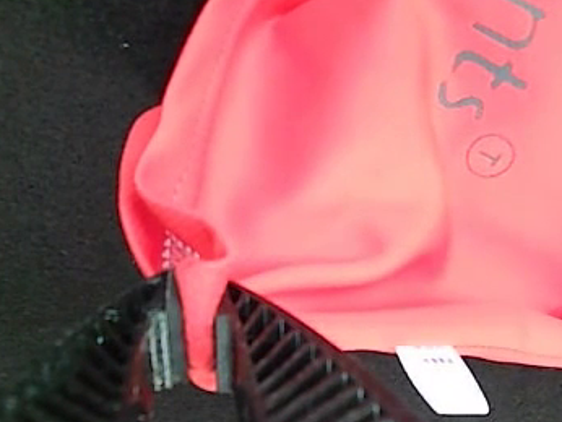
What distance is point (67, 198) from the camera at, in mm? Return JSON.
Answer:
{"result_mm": 209}
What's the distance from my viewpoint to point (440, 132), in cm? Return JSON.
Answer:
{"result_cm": 18.4}
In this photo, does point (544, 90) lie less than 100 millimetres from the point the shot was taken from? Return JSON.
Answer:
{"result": false}
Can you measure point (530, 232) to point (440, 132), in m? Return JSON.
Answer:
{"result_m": 0.040}
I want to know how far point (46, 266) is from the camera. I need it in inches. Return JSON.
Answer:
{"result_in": 8.7}
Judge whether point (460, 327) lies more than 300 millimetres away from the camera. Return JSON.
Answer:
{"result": false}
